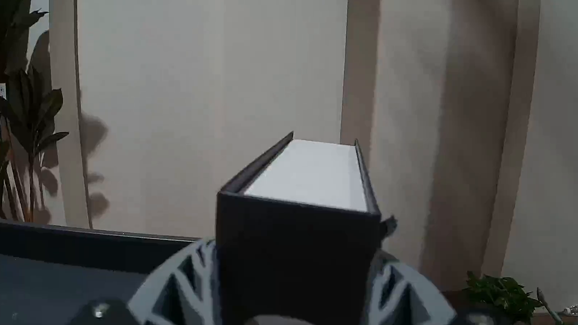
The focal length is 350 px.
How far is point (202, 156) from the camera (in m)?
1.695
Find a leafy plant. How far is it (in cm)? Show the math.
Location: (499, 292)
Edges: (467, 276), (533, 312)
Span in the image = sqrt((533 - 467)**2 + (312 - 276)**2) = 75 px
Real span ~ 30.6 cm
Distance = focal length * real span / span in the image = 350 * 30.6 / 75 = 142.8 cm
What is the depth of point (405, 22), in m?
1.518
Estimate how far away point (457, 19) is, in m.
1.497
